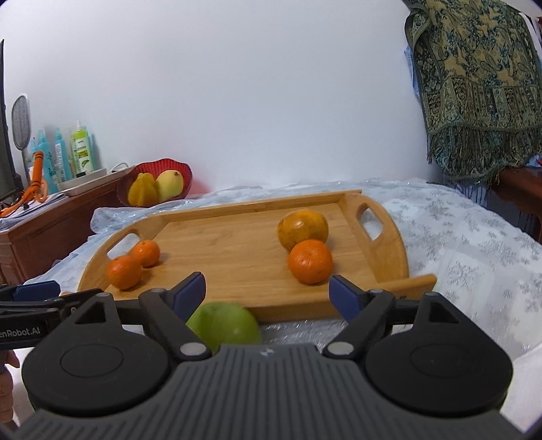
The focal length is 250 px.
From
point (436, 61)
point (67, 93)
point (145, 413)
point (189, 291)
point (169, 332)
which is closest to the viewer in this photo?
point (145, 413)

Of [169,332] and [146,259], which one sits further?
[146,259]

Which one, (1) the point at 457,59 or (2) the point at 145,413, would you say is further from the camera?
(1) the point at 457,59

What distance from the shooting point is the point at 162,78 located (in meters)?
0.669

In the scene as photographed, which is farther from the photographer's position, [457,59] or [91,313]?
[457,59]

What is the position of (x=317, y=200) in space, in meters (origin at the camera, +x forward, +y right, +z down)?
(0.403, 0.078, -0.026)

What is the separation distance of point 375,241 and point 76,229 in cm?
61.0

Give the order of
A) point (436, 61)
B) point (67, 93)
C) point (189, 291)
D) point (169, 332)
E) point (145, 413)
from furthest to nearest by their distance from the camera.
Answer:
point (67, 93) → point (436, 61) → point (189, 291) → point (169, 332) → point (145, 413)

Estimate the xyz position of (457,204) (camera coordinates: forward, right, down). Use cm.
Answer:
(36.7, 34.4, -2.2)

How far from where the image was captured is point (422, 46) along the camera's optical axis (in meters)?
0.499

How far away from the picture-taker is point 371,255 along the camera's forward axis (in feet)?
0.777

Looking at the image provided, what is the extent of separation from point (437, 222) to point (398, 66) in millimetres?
546

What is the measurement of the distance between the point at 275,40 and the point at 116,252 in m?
0.669

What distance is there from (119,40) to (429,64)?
102.5 cm

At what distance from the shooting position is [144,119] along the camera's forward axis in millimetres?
724

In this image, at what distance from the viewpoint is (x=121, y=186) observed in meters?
0.618

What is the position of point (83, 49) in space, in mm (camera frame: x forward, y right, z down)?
(628, -738, -669)

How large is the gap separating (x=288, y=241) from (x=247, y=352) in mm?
197

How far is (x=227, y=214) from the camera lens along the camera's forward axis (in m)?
0.423

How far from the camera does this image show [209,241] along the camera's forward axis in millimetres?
339

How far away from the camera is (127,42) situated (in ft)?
2.046

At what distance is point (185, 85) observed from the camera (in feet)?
2.209

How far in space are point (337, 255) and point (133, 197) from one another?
51.3 centimetres
